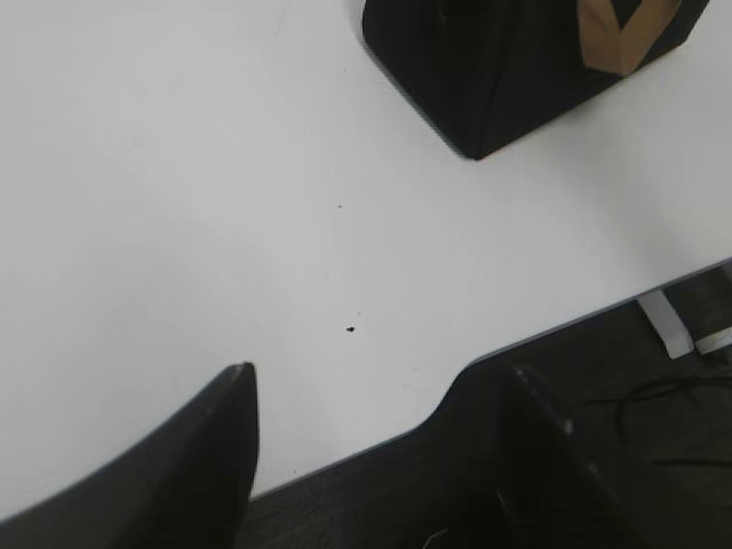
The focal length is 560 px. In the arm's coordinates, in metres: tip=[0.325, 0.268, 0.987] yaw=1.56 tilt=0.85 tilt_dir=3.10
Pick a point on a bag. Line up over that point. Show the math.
Bag: at (492, 69)
Where the gripper would land: (356, 496)
Offset right in the picture ≈ 0.080 m
Offset up in the picture ≈ 0.246 m
Picture right, in the arm's axes = (cos(yaw), sin(yaw)) = (cos(1.56), sin(1.56)) = (0.011, 1.000)
Picture up, in the arm's axes = (-sin(yaw), cos(yaw)) = (-1.000, 0.011)
Move = offset right * picture right + offset up * picture up = 0.080 * (0.011, 1.000) + 0.246 * (-1.000, 0.011) = (-0.245, 0.083) m
Target = tip + move = (0.325, 0.268) + (-0.245, 0.083) = (0.080, 0.351) m
Distance to move = sqrt((-0.245)^2 + 0.083^2) = 0.259 m
Lined up already (within 0.02 m)? 0.259 >= 0.02, so no
